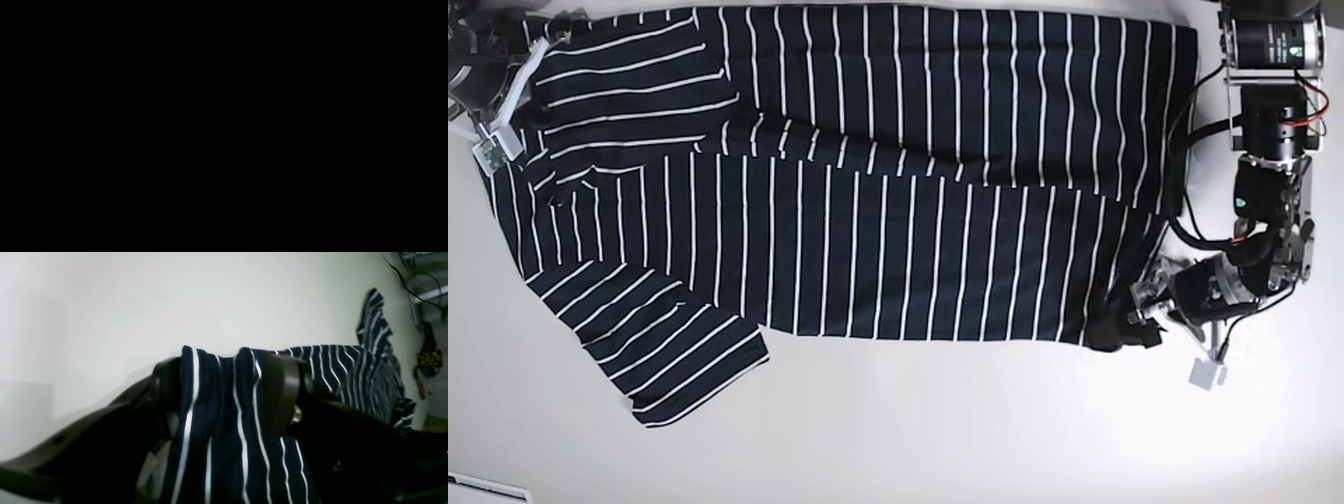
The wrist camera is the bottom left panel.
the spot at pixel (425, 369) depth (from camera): 90.5 cm
